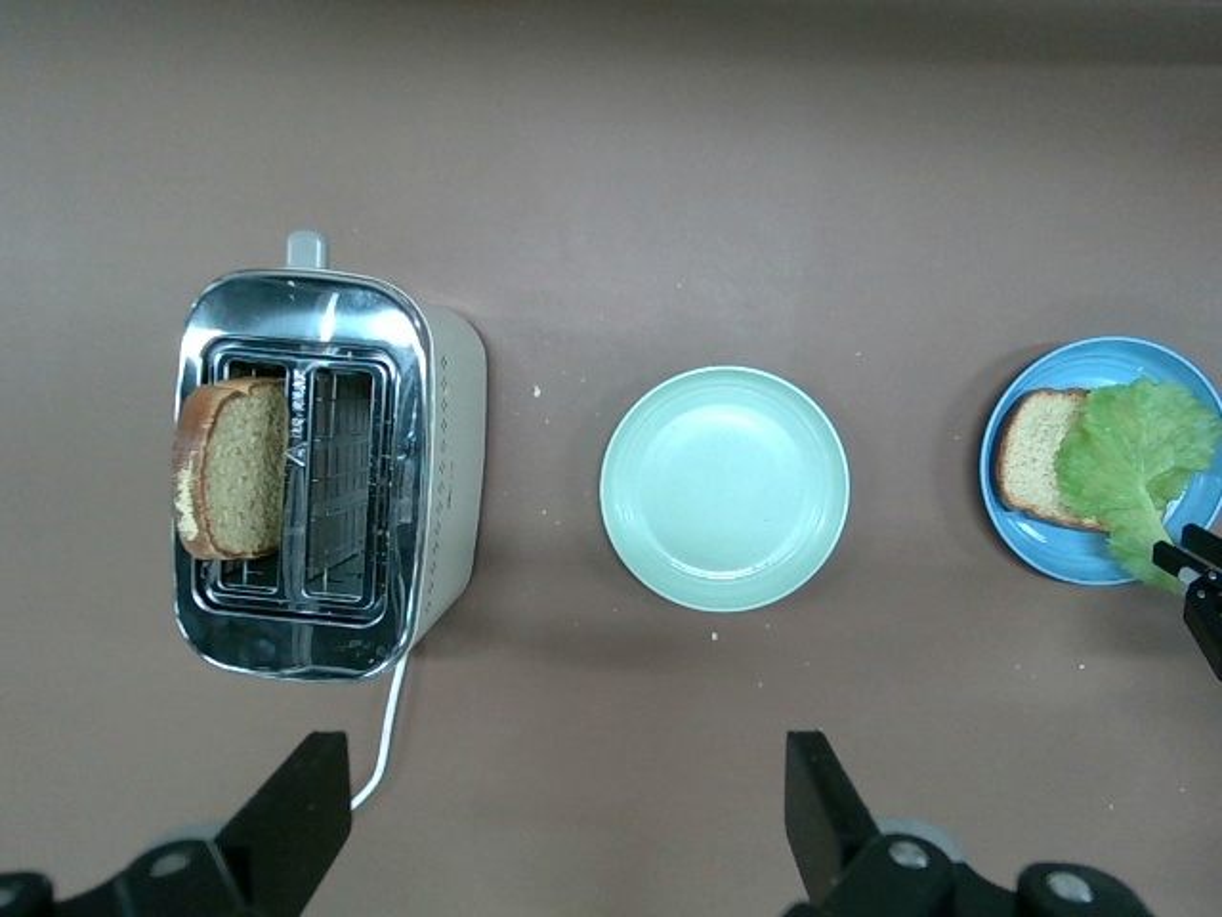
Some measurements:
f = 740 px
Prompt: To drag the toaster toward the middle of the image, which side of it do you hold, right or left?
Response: right

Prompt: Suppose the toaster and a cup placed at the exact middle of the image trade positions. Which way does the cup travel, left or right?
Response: left

